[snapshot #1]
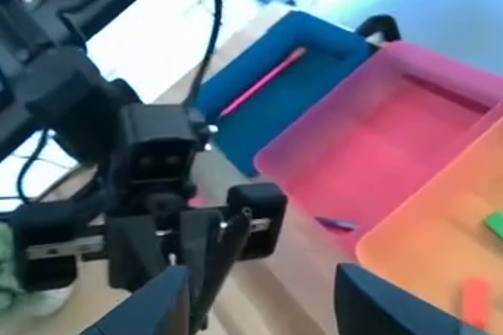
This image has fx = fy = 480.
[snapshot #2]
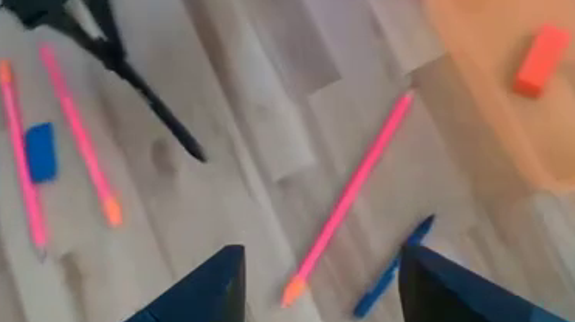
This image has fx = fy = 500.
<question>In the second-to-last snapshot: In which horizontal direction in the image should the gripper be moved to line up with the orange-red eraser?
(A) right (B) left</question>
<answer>(A)</answer>
